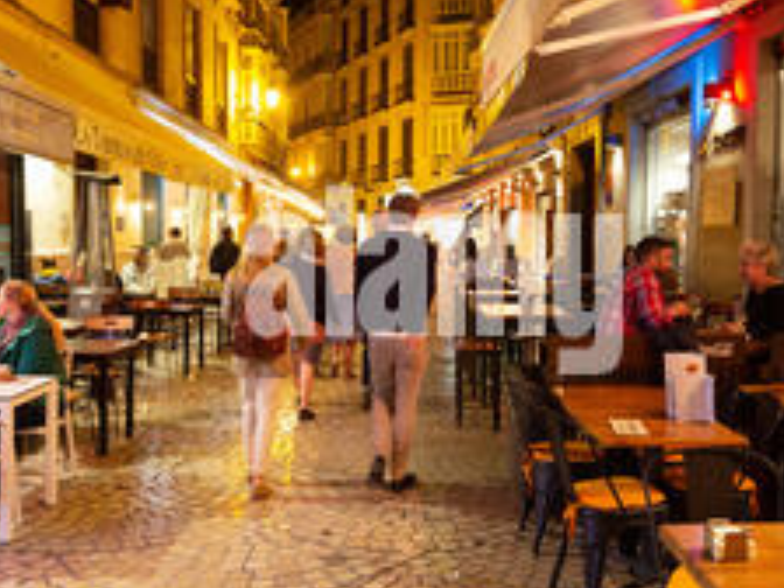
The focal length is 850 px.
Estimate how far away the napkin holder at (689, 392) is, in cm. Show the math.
Edges: (689, 352), (689, 422)
Actual size ≈ 38.8 cm
Size in pixels = 422 − 352 = 70 px
Distance from the camera = focal length × actual size / size in pixels = 850 × 38.8 / 70 = 471.1 cm
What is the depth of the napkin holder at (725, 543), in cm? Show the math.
Edges: (704, 541), (753, 541)
Actual size ≈ 14.9 cm
Size in pixels = 753 − 704 = 49 px
Distance from the camera = focal length × actual size / size in pixels = 850 × 14.9 / 49 = 258.5 cm
